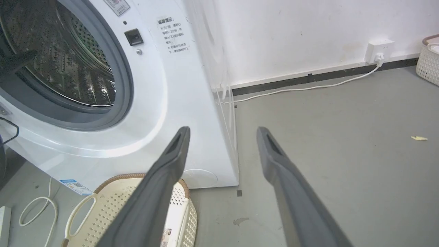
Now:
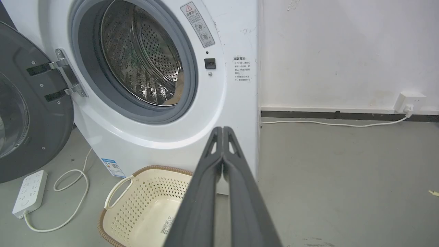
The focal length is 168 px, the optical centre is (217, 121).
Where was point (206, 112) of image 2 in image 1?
[153, 102]
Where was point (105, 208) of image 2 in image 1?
[66, 238]
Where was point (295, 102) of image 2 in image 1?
[266, 73]
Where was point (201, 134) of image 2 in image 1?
[157, 128]
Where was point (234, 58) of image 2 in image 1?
[158, 22]
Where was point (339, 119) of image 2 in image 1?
[313, 81]
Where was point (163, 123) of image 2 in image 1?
[109, 126]
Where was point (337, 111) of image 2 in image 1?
[309, 74]
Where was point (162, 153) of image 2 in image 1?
[121, 160]
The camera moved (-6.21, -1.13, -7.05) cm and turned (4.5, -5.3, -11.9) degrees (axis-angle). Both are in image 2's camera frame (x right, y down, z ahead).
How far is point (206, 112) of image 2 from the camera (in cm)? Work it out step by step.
Same point in image 1: (153, 102)
Lens distortion: small
Without the rotation = (153, 102) rotated by (-4.5, 5.3, 11.9) degrees = (174, 105)
Shift in x = 174 - 206 = -32 px
Pixels from centre = 174 - 217 = -43 px
Depth = (focal length · move right - pixels from centre · move ahead) / shift = (168 · (-6.21) - (-43) · (-7.05)) / (-32) = (-1043.28 - 303.15) / (-32) = -1346.43 / (-32) = 42.1 cm
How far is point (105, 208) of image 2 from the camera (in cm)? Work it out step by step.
Same point in image 1: (66, 238)
Lens distortion: too large to triangulate
Estimated depth ≈ 46.2 cm
